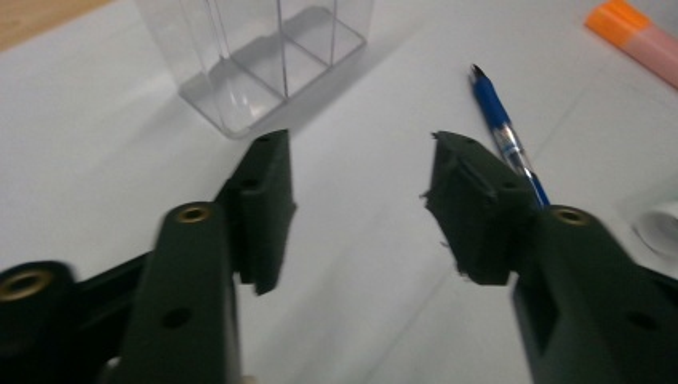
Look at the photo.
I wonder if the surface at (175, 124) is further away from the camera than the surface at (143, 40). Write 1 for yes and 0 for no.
0
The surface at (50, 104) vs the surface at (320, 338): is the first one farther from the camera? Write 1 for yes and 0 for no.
1
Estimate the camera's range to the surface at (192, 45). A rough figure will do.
Approximately 150 mm.
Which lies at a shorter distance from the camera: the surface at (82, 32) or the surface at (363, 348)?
The surface at (363, 348) is the nearer one.
